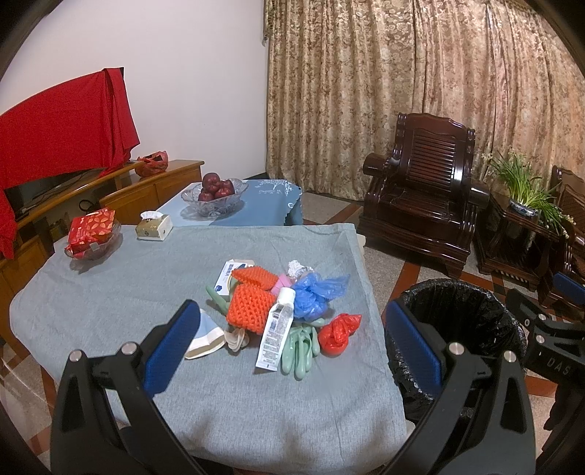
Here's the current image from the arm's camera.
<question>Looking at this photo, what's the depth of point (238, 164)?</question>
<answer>240.0 cm</answer>
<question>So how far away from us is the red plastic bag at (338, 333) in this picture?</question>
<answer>33.0 cm</answer>
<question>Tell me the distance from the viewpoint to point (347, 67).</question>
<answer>172.9 cm</answer>
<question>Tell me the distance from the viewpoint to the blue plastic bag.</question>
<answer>37.2 cm</answer>
